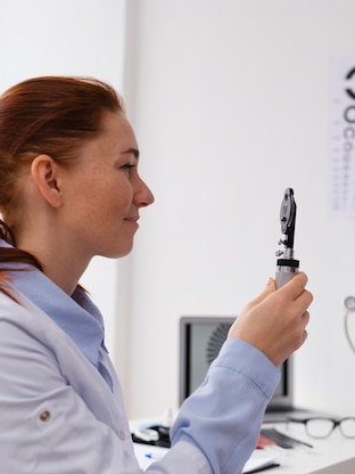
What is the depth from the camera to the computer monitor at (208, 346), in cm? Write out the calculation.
Edges: (179, 364), (292, 364)
True size parallel to the image plane ~ 33.8 cm
Apparent size = 292 - 179 = 113 px
Focal length ~ 860 px
Depth = focal length * true size / apparent size = 860 * 33.8 / 113 = 257.2 cm
